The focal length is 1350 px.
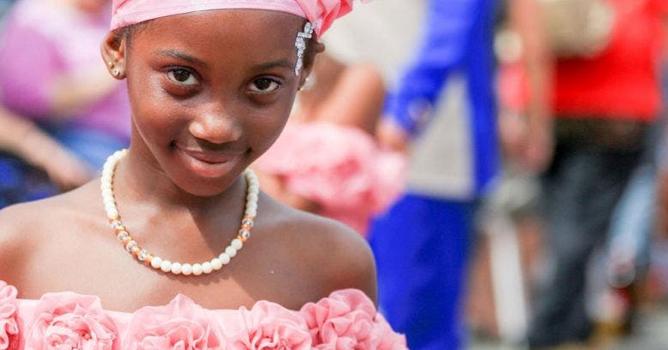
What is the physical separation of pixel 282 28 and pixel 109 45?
33 cm

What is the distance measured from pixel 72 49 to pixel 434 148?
53.7 inches

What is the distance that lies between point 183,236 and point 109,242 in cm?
13

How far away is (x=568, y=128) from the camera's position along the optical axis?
22.3 feet

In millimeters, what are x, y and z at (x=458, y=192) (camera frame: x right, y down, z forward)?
(457, 66, 4988)

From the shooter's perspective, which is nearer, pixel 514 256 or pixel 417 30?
pixel 417 30

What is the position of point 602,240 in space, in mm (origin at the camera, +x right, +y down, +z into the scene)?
(1385, 335, 6974)

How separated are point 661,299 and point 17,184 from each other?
18.9ft

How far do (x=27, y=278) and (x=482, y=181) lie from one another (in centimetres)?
299

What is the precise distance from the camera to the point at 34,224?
231cm

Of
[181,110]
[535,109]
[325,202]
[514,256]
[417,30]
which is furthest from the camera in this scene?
[514,256]

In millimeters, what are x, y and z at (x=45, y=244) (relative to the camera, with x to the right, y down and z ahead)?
(-489, 117, 2292)

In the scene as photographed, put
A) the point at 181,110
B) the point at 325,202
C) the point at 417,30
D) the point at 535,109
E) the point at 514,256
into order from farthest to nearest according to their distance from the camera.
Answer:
1. the point at 514,256
2. the point at 535,109
3. the point at 417,30
4. the point at 325,202
5. the point at 181,110

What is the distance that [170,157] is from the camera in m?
2.22

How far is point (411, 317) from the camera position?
4.89 metres

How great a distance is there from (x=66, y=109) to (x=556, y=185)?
3052mm

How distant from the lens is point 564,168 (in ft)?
22.9

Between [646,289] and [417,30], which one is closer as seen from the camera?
[417,30]

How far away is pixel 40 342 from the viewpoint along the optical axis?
2.20 meters

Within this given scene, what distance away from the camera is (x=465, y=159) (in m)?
5.00

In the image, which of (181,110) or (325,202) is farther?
(325,202)

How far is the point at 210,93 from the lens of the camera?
2.16m

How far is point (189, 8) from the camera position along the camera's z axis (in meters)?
2.15
